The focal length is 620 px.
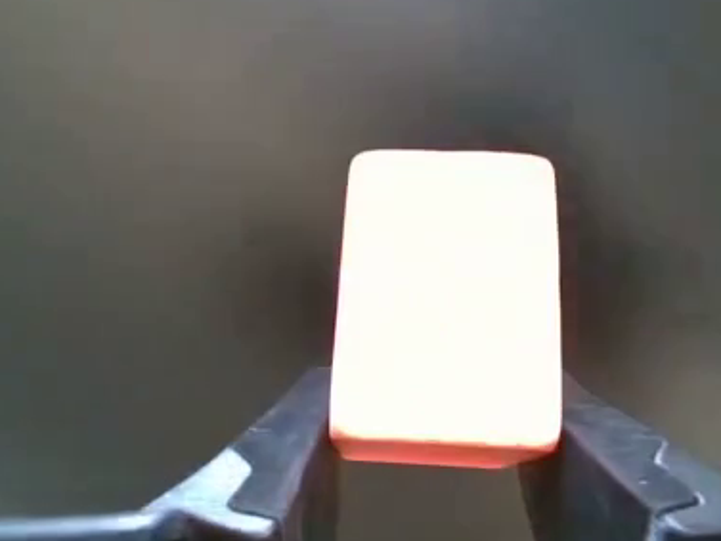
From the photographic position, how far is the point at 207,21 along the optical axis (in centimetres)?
12.0

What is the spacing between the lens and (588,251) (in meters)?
0.121

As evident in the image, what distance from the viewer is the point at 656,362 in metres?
0.124

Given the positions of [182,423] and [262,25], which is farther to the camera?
[182,423]

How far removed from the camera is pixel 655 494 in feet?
0.201

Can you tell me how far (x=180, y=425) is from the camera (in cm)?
14.6

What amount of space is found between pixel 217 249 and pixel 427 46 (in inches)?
2.32

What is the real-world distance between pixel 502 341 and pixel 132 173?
0.087 meters

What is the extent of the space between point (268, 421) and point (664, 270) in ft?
0.272

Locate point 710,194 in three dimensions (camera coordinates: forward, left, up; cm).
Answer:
(11.4, -6.5, 1.4)

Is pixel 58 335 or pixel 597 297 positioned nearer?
pixel 597 297

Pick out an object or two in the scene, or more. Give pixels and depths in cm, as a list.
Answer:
- red block (444,295): 8.5 cm

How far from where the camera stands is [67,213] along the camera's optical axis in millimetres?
136

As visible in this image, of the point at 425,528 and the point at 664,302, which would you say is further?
the point at 425,528

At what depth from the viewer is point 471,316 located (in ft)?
0.274

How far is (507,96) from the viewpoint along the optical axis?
115mm

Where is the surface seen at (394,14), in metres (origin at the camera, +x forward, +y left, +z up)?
(0.115, -0.006, 0.047)

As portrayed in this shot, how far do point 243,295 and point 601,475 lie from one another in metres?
0.086
